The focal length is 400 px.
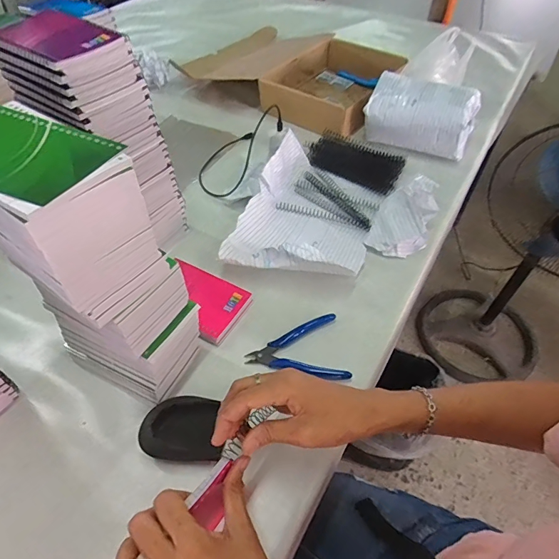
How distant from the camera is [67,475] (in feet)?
1.339

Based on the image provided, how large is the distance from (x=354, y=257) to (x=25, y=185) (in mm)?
428

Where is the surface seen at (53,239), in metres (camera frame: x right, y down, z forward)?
(-0.146, -0.026, 0.261)

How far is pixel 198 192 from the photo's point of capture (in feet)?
2.261

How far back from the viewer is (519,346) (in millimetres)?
1311

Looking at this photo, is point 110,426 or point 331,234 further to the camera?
point 331,234

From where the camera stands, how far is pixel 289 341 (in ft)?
1.655

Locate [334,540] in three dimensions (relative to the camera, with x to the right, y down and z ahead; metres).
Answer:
(0.072, 0.339, 0.525)

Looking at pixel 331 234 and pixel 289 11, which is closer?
pixel 331 234

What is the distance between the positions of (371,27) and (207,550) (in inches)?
51.35

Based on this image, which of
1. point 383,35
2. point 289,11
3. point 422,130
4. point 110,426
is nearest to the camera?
point 110,426

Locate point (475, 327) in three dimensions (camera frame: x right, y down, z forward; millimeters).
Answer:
(629, 154, 1296)

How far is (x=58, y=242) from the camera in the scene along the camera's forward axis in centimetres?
26.6

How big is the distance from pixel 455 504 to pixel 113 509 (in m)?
0.997

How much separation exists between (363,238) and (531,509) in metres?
0.917

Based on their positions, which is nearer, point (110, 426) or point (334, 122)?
point (110, 426)

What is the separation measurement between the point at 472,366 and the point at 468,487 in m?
0.366

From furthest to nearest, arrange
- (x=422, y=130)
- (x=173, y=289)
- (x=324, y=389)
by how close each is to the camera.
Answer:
(x=422, y=130) > (x=173, y=289) > (x=324, y=389)

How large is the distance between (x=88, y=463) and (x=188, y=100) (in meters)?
0.752

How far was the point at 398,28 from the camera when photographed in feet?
3.764

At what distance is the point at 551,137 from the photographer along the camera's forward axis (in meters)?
0.753

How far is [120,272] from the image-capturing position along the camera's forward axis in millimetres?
332

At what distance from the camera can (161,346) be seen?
0.411m
